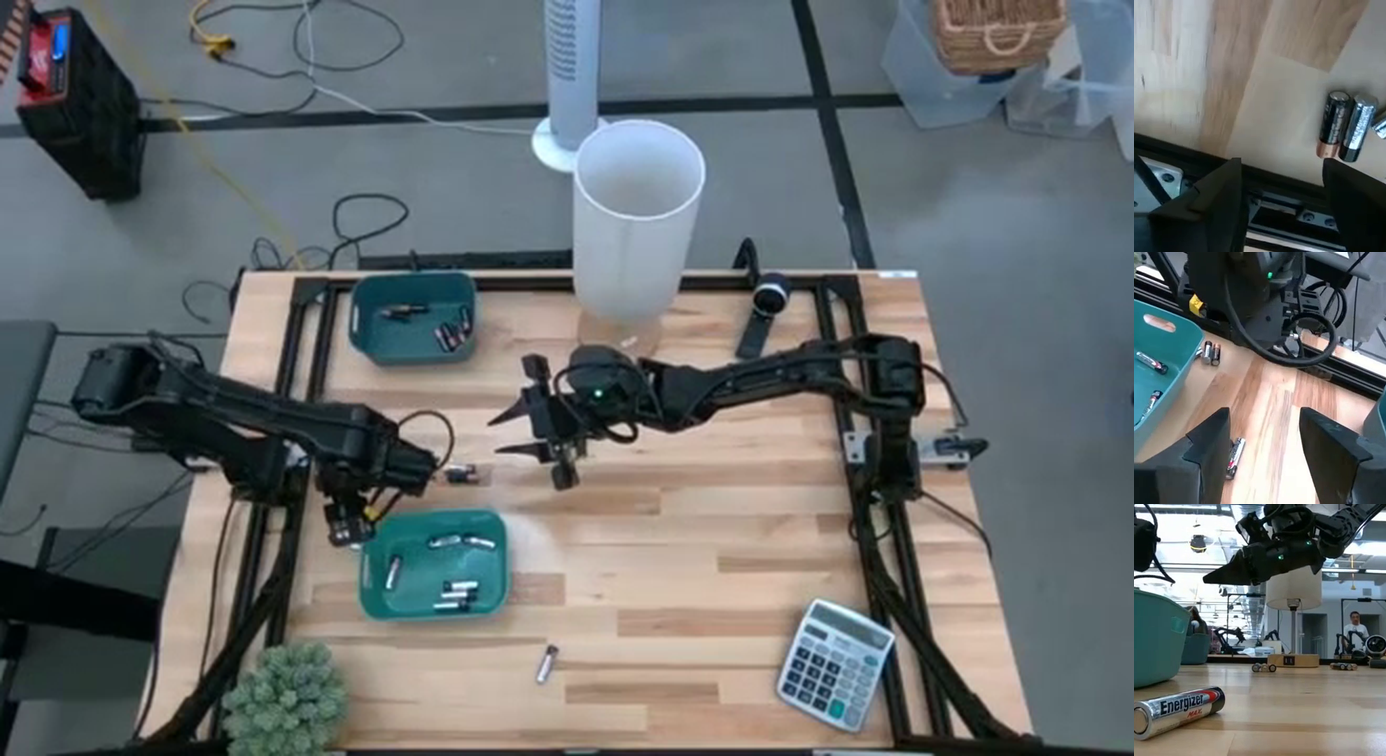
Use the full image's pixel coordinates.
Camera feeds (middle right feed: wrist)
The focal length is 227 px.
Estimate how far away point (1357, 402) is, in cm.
41.7
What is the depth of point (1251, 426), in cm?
30.7
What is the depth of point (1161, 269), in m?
0.39
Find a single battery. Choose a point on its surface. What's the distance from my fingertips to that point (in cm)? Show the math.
Where the fingertips would meet: at (1264, 418), depth ≈ 10.9 cm
Single battery: at (1235, 456), depth ≈ 25.3 cm
Ahead = object depth − fingertip depth = 25.3 − 10.9 = 14.4 cm
Right of the fingertips ≈ -1.8 cm
Down from the fingertips ≈ 6.7 cm
Distance = √(ahead² + right² + down²) = √(14.4² + (-1.8)² + 6.7²) = 16.0 cm
